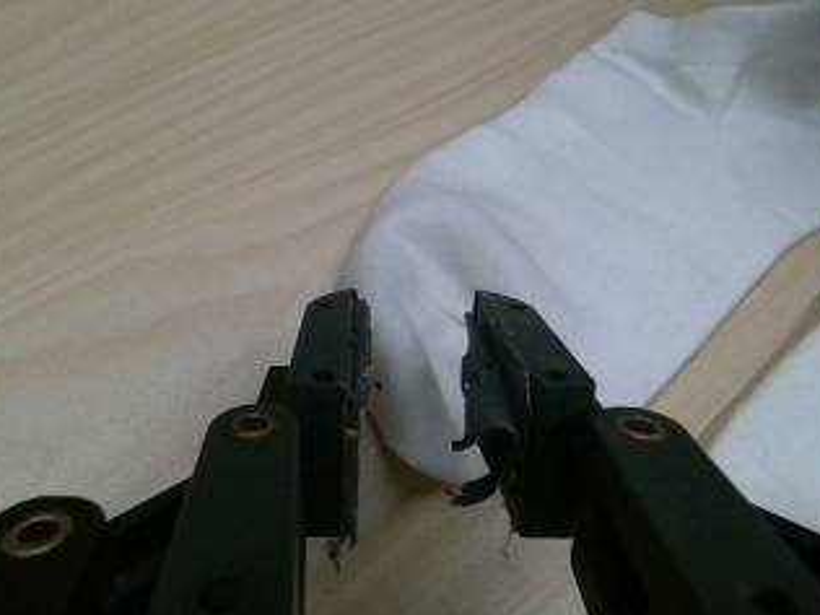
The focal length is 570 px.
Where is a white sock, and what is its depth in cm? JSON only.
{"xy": [611, 206], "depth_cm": 14.9}
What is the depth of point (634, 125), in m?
0.165
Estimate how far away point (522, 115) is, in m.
0.163
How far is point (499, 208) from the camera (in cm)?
13.8
